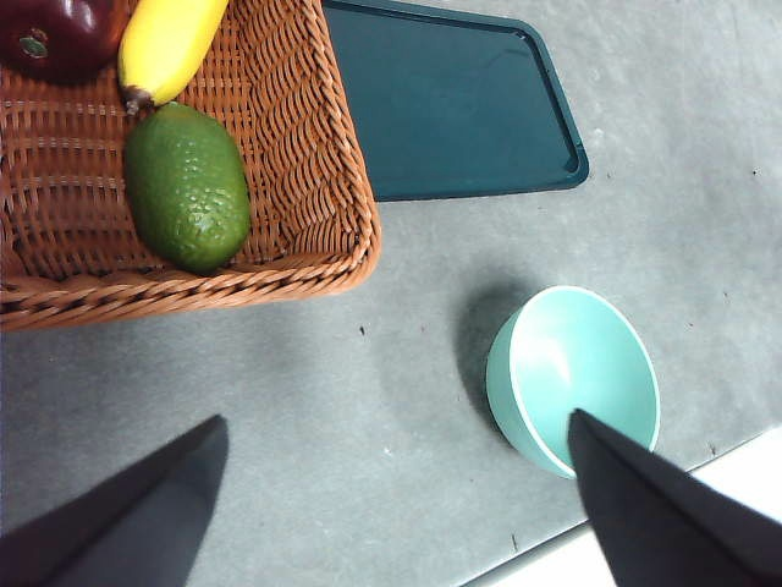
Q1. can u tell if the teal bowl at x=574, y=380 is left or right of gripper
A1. I'm going with right.

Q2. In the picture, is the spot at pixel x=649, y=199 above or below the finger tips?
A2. In the picture, the spot at pixel x=649, y=199 is above the finger tips.

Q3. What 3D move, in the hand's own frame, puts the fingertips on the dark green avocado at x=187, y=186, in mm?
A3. You'd move 97 millimeters to the left, 29 millimeters up and 147 millimeters forward.

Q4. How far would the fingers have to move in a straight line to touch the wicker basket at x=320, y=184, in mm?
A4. About 209 millimeters.

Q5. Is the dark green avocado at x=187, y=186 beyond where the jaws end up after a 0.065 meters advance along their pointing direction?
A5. yes

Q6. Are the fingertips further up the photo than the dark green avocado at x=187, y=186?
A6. No.

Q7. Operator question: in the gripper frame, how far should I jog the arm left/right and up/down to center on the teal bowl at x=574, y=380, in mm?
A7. The alignment correction needed for the teal bowl at x=574, y=380 in the gripper's frame is 128 millimeters to the right and 133 millimeters down.

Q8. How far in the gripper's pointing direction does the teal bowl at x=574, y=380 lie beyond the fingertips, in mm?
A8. 257 millimeters.

